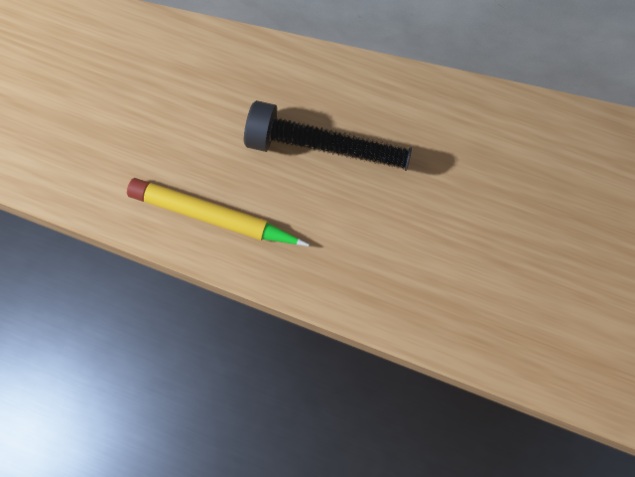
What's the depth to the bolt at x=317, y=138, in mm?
534

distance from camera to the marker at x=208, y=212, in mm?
529

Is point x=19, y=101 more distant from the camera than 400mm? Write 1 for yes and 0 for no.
1

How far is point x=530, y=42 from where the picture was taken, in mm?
512

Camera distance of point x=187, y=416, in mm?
1321

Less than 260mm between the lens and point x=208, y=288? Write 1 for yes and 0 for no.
0

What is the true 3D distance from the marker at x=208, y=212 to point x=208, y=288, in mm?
54

